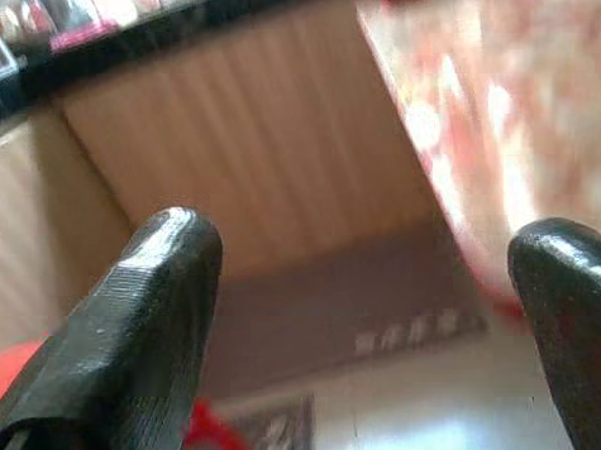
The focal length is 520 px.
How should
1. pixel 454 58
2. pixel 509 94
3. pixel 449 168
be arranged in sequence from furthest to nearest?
pixel 454 58 → pixel 509 94 → pixel 449 168

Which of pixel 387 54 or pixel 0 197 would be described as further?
pixel 0 197

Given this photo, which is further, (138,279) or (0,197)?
(0,197)

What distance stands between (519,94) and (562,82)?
0.024 meters

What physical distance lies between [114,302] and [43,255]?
125.0 centimetres

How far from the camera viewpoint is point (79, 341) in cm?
6.4

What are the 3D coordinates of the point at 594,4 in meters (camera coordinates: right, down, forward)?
(0.232, -0.175, 0.384)

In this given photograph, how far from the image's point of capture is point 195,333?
8.9cm

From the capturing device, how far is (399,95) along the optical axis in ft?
1.186

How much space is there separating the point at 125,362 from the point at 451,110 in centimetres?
28.4

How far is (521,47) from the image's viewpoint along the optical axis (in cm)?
35.8

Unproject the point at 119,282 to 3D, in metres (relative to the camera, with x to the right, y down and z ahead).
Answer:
(-0.025, 0.008, 0.074)

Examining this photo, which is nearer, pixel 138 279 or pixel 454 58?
pixel 138 279

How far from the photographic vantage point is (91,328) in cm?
6.5

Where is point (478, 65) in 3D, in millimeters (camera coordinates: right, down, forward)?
(129, -116, 361)

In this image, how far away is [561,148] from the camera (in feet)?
0.739

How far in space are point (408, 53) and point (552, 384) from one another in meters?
0.416

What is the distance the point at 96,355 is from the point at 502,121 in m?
0.258

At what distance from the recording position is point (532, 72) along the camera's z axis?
31.2 centimetres

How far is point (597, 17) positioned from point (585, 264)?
1.204 ft

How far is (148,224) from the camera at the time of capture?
0.094 metres

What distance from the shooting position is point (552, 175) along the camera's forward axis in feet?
0.693

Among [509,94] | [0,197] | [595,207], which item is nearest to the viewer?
[595,207]
